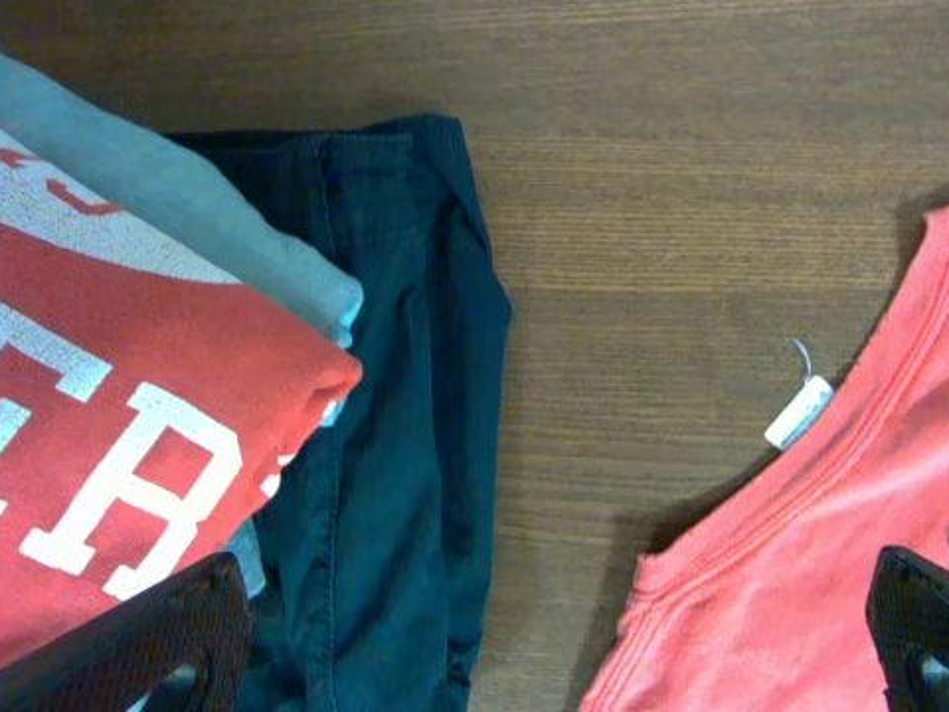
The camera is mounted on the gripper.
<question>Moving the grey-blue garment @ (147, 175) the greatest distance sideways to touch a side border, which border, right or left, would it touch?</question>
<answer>right</answer>
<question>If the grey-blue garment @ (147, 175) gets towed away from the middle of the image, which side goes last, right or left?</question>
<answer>right</answer>
